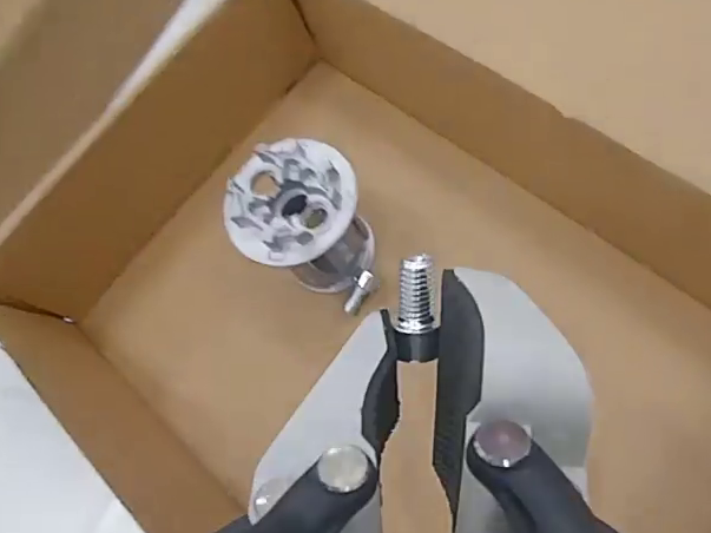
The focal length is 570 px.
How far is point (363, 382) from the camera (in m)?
0.10
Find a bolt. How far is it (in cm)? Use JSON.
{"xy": [415, 309], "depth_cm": 11.8}
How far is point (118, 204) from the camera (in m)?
0.28
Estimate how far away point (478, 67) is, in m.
0.22
